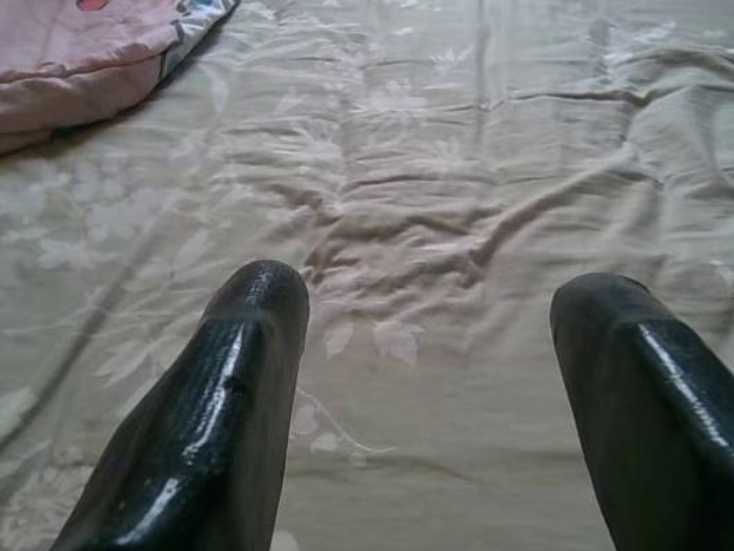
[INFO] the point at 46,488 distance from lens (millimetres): 360
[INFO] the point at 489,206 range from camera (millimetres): 482
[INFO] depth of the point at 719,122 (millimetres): 527
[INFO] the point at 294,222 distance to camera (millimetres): 493
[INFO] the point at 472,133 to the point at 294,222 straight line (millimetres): 206
